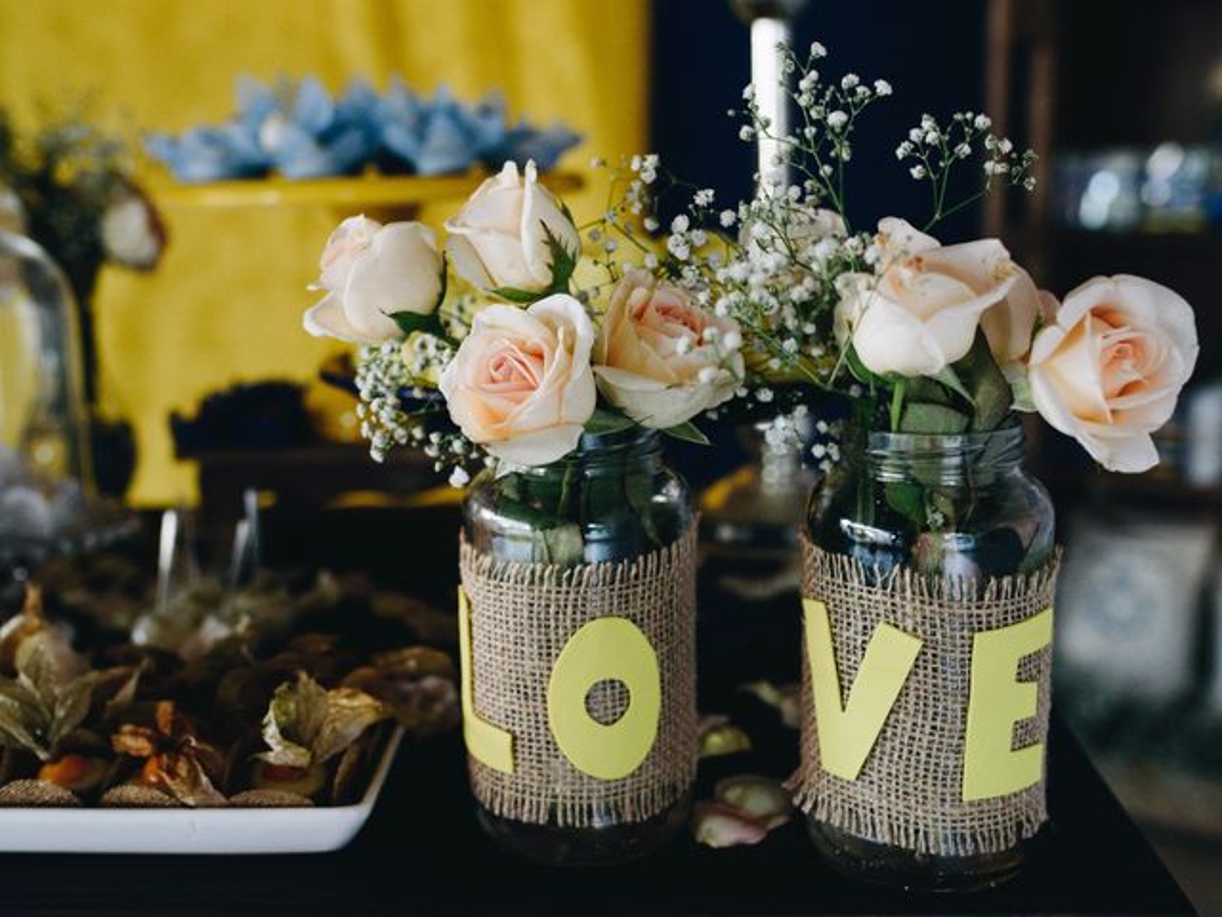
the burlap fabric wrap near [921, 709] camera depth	25.9 in
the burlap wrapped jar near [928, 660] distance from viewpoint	25.7 in
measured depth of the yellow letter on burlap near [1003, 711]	25.9 in
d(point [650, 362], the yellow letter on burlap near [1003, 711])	7.0 in
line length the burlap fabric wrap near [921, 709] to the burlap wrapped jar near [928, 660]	0.7 in
